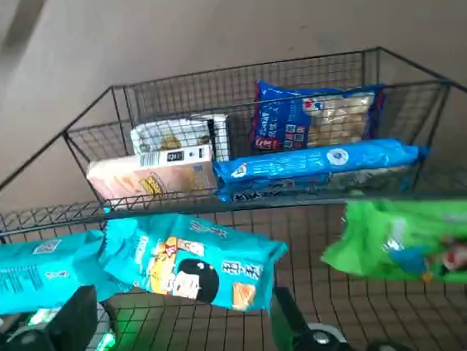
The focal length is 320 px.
the teal chip bag seen at [168, 254] z-depth - 20.4 centimeters
the teal chip bag seen at [168, 254] estimated length - 11.4 centimeters
object width the teal chip bag seen at [168, 254] - 5.1 centimeters
range to the green bag seen at [394, 240] - 17.5 centimeters
point-to-point distance the teal chip bag seen at [168, 254]–the green bag seen at [394, 240] - 13.2 centimeters
